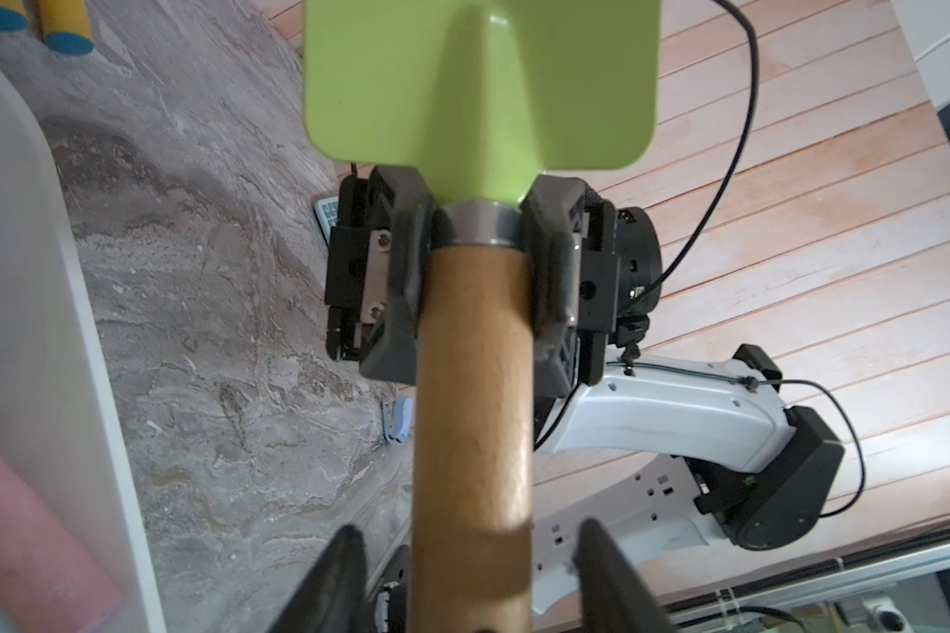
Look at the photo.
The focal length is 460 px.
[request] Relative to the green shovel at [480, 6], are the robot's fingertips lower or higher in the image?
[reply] Lower
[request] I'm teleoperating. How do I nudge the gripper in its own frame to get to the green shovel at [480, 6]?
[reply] Right by 0.002 m, up by 0.091 m, forward by 0.035 m
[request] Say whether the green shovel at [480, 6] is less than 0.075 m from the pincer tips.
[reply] No
